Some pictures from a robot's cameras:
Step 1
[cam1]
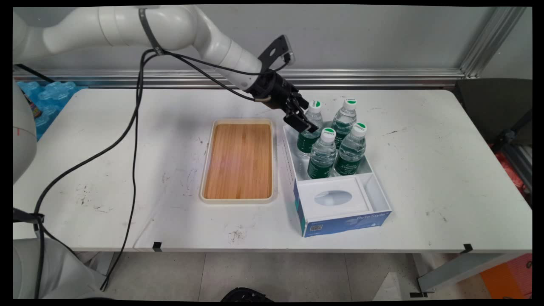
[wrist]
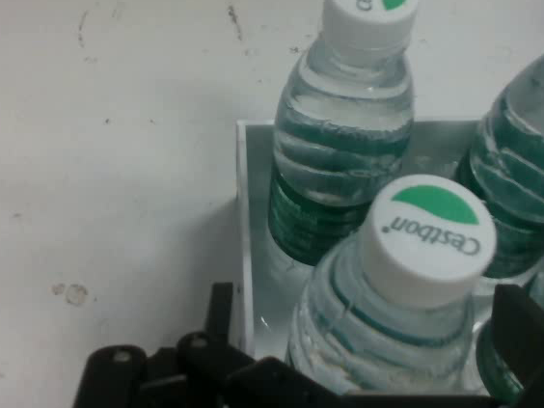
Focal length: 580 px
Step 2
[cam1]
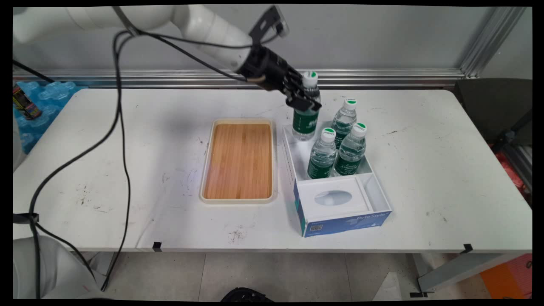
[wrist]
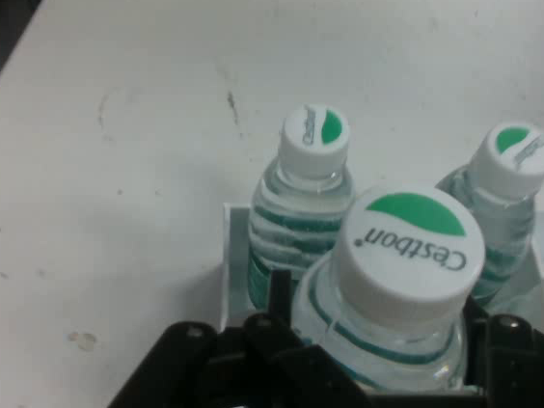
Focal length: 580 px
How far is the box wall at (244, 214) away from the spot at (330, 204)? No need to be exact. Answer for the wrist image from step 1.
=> 4 centimeters
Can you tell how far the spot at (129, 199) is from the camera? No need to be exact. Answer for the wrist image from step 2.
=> 48 centimeters
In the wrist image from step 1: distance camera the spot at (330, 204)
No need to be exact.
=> 26 centimeters
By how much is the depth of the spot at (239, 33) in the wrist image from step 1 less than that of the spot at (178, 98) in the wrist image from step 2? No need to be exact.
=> 9 centimeters
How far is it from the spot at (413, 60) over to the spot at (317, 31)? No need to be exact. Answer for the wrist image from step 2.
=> 10 centimeters
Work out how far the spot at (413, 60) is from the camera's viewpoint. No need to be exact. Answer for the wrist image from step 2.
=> 60 centimeters
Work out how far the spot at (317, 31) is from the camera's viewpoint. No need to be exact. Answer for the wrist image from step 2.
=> 62 centimeters
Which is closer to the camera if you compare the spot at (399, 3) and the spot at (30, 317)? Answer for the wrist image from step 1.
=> The spot at (399, 3)
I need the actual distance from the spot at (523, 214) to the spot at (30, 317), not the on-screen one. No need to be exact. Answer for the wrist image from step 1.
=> 26 centimeters
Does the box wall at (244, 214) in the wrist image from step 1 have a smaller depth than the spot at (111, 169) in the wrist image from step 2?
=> Yes
